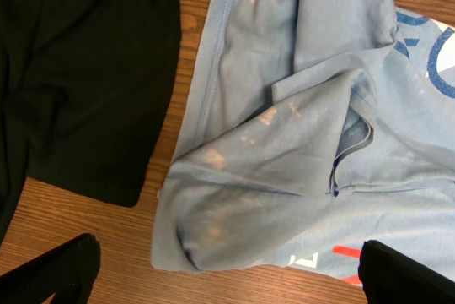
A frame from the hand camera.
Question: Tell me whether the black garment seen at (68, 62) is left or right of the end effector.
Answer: Left.

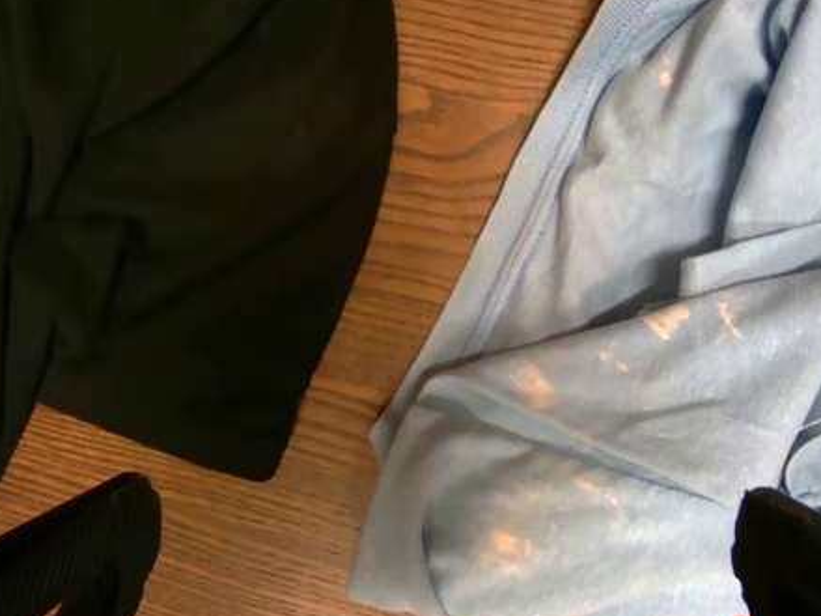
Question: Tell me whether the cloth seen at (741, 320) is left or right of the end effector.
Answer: Right.

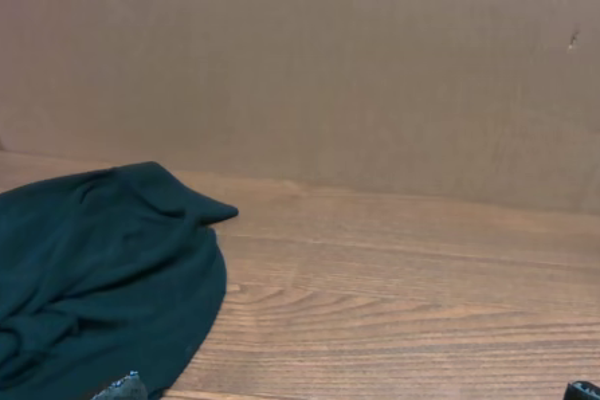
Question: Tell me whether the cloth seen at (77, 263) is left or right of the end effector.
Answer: Left.

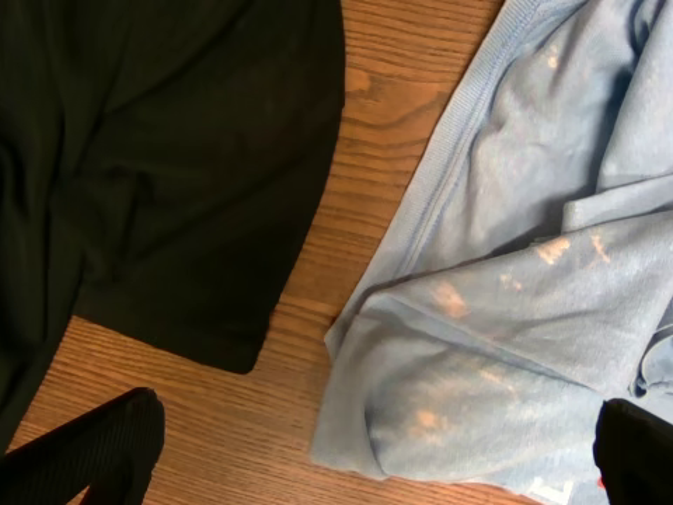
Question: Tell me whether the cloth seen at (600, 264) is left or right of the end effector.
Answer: Right.

